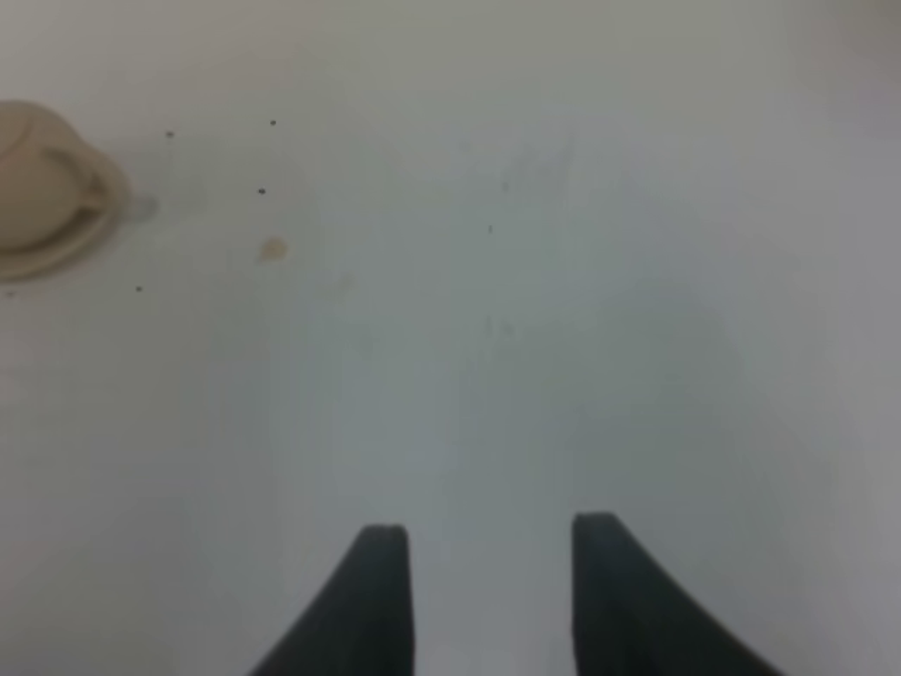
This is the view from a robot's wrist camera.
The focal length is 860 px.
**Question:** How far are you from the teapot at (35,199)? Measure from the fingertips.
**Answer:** It measures 0.417 meters.

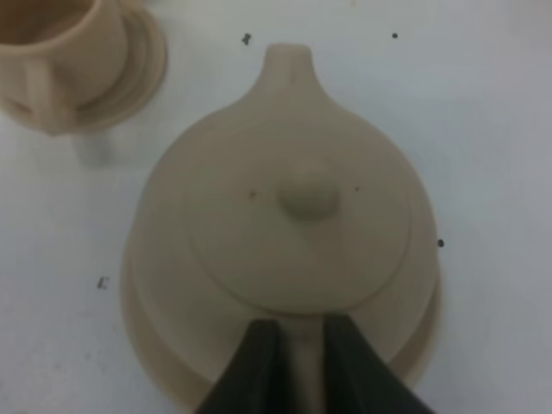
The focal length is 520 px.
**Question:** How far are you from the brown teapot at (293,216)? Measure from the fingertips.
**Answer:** It measures 0.028 meters.

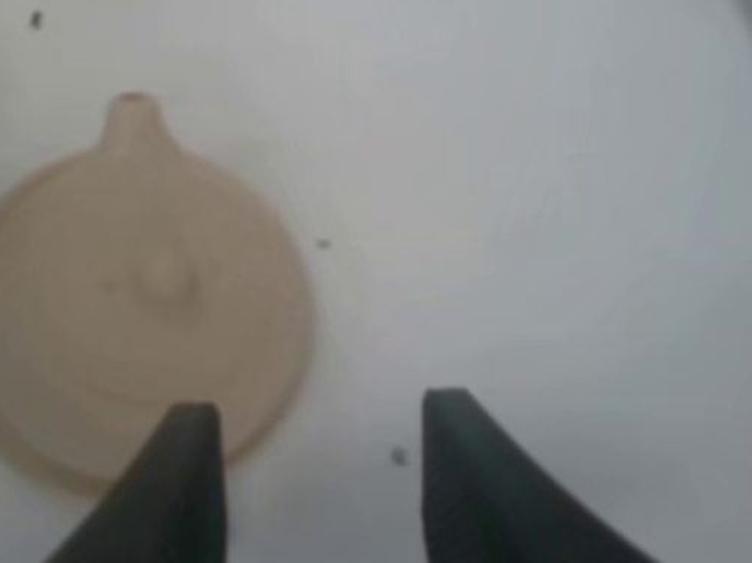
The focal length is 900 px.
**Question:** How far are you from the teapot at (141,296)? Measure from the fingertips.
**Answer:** It measures 0.168 meters.

